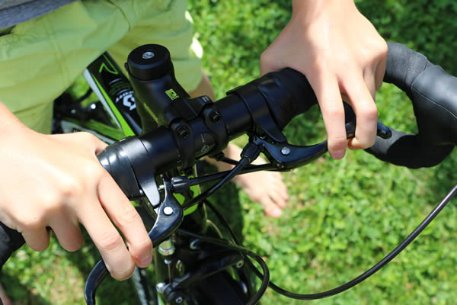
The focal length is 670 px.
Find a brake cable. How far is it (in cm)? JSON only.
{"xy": [243, 162], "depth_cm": 50.6}
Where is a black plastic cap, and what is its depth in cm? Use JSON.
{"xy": [149, 62], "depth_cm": 50.9}
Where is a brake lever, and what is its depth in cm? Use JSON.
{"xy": [304, 154], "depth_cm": 50.6}
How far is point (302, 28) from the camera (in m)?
0.569
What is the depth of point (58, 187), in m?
0.455
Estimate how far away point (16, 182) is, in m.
0.456
